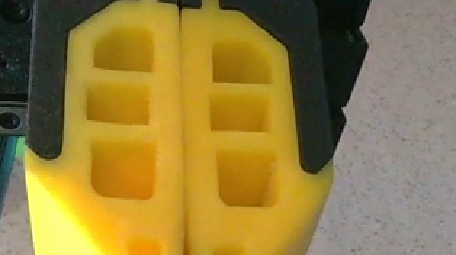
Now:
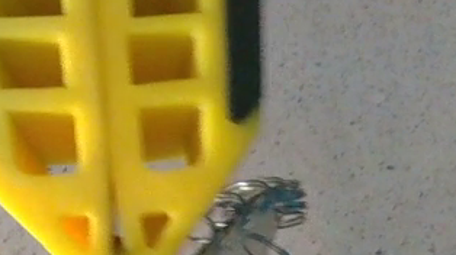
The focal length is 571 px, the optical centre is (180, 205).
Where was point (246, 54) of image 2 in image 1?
moved
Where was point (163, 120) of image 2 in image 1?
moved
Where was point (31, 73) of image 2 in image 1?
moved
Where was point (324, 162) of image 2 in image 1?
out of view
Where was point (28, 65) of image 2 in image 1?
moved
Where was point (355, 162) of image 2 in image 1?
out of view
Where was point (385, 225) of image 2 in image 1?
out of view
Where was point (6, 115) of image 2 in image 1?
moved
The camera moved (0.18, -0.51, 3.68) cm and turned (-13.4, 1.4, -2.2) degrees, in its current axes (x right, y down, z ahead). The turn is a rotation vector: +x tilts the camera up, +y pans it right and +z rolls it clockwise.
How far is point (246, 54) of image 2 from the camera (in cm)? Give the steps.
Same point in image 1: it moved, so can't triangulate
Depth ~ 8.8 cm
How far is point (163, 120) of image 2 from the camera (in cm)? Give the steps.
Same point in image 1: it moved, so can't triangulate
Depth ~ 9.2 cm
